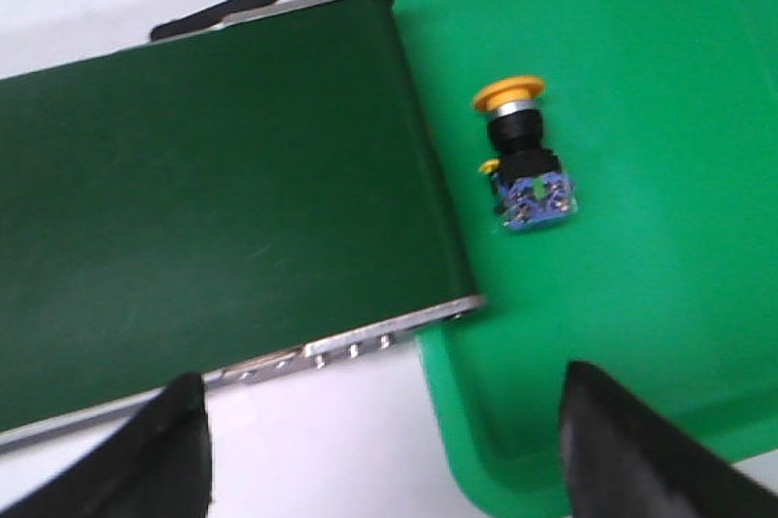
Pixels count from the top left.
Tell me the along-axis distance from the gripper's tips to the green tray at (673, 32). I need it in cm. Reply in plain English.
31.9 cm or so.
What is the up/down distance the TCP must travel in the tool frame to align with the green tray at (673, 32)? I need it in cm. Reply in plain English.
4.1 cm up in the wrist view.
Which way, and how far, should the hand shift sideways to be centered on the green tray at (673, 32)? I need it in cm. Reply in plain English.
From here, 16.4 cm right.
